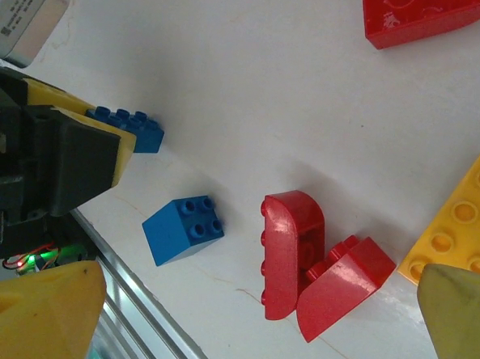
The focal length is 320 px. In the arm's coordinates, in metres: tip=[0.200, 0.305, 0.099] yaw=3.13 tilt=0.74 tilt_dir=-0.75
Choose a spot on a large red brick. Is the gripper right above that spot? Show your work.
Large red brick: at (429, 3)
Where the gripper would land: (346, 234)
Error right in the picture ~ 0.037 m
Error up in the picture ~ 0.097 m
Picture right, in the arm's axes = (cos(yaw), sin(yaw)) = (cos(3.13), sin(3.13)) = (-1.000, 0.012)
Picture up, in the arm's axes = (-sin(yaw), cos(yaw)) = (-0.012, -1.000)
Move = error right * picture right + error up * picture up = 0.037 * (-1.000, 0.012) + 0.097 * (-0.012, -1.000) = (-0.038, -0.097) m
Goal = tip + move = (0.200, 0.305) + (-0.038, -0.097) = (0.162, 0.208) m
Length of the move = sqrt((-0.038)**2 + (-0.097)**2) = 0.104 m
Lined up (within 0.02 m)? 0.104 >= 0.02, so no
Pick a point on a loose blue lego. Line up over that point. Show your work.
Loose blue lego: at (184, 228)
Where the gripper would land: (346, 234)
Error right in the picture ~ -0.095 m
Error up in the picture ~ -0.005 m
Picture right, in the arm's axes = (cos(yaw), sin(yaw)) = (cos(3.13), sin(3.13)) = (-1.000, 0.012)
Picture up, in the arm's axes = (-sin(yaw), cos(yaw)) = (-0.012, -1.000)
Move = error right * picture right + error up * picture up = -0.095 * (-1.000, 0.012) + (-0.005) * (-0.012, -1.000) = (0.095, 0.004) m
Goal = tip + move = (0.200, 0.305) + (0.095, 0.004) = (0.295, 0.309) m
Length of the move = sqrt(0.095**2 + 0.004**2) = 0.095 m
Lined up already (within 0.02 m)? 0.095 >= 0.02, so no
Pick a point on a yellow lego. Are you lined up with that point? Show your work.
Yellow lego: at (465, 230)
Where the gripper would land: (346, 234)
Error right in the picture ~ 0.049 m
Error up in the picture ~ 0.007 m
Picture right, in the arm's axes = (cos(yaw), sin(yaw)) = (cos(3.13), sin(3.13)) = (-1.000, 0.012)
Picture up, in the arm's axes = (-sin(yaw), cos(yaw)) = (-0.012, -1.000)
Move = error right * picture right + error up * picture up = 0.049 * (-1.000, 0.012) + 0.007 * (-0.012, -1.000) = (-0.049, -0.006) m
Goal = tip + move = (0.200, 0.305) + (-0.049, -0.006) = (0.151, 0.299) m
Length of the move = sqrt((-0.049)**2 + (-0.006)**2) = 0.049 m
Lined up (within 0.02 m)? 0.049 >= 0.02, so no
